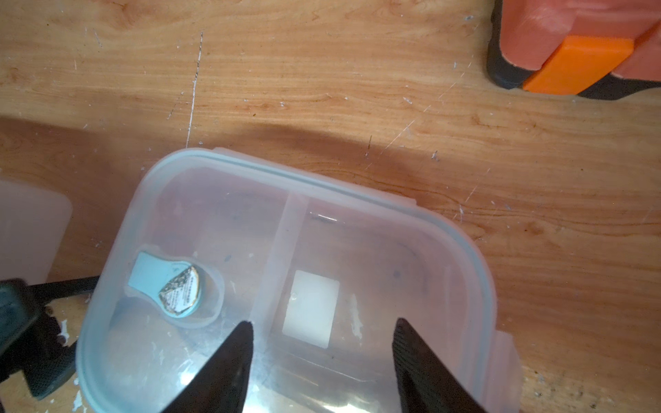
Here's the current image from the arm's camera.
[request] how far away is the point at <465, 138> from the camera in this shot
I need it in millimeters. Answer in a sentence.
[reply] From the lens, the point at <465, 138> is about 179 mm away.
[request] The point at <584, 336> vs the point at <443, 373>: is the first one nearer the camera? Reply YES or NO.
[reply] NO
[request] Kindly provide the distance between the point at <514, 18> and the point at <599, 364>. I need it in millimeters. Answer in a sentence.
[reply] As the crow flies, the point at <514, 18> to the point at <599, 364> is 206 mm.
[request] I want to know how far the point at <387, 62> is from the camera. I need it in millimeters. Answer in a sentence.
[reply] The point at <387, 62> appears at a camera distance of 202 mm.
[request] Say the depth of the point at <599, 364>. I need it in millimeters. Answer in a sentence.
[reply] From where the picture was taken, the point at <599, 364> is about 140 mm away.
